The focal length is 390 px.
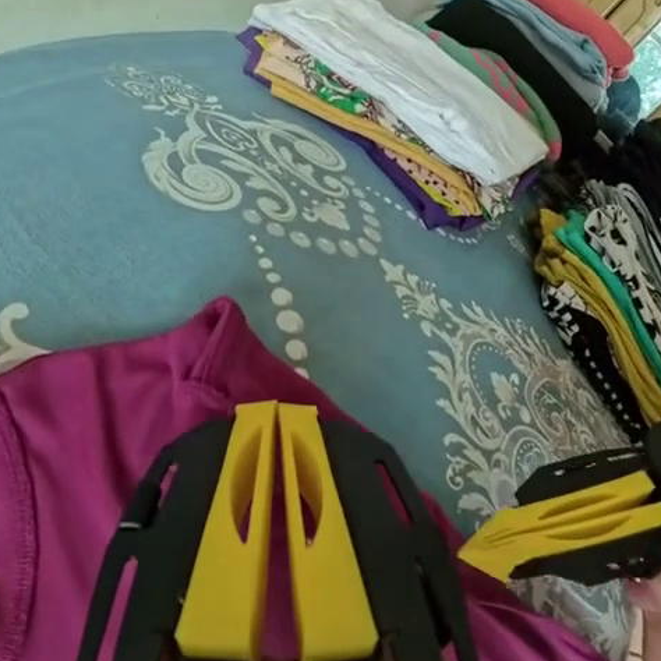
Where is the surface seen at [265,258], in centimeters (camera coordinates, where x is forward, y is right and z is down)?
(43.5, -7.0, -8.1)

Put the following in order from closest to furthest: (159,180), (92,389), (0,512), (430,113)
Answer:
(0,512) → (92,389) → (159,180) → (430,113)

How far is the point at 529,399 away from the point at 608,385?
334mm

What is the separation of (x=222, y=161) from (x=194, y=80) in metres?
0.269

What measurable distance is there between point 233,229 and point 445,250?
0.386 meters

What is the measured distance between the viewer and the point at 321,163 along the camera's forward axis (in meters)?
0.626

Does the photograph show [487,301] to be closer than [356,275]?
No

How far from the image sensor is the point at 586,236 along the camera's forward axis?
0.723m

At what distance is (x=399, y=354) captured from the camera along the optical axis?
455mm

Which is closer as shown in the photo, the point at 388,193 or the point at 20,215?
the point at 20,215

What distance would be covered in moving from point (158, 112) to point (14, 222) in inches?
11.78

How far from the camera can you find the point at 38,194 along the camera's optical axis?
13.08 inches

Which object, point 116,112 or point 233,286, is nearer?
point 233,286

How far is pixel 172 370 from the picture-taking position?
287 millimetres

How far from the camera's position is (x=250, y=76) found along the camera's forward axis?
2.357ft

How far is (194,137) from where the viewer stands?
1.663ft

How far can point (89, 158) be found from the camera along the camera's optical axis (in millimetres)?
394

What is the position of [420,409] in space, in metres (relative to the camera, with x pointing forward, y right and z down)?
(0.426, 0.101, 0.084)

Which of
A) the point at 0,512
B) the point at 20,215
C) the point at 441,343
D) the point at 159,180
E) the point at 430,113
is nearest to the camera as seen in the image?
the point at 0,512

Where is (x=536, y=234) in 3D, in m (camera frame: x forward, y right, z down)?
(0.949, 0.528, -0.263)

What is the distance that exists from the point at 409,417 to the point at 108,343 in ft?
0.998

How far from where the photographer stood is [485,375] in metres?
0.530

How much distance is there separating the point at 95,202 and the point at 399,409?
0.392m
